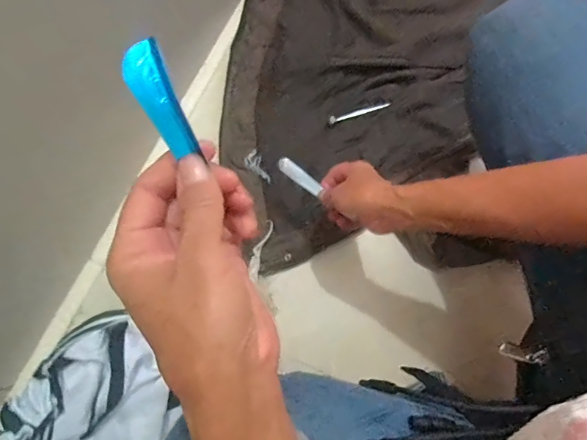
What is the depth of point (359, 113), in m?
0.644
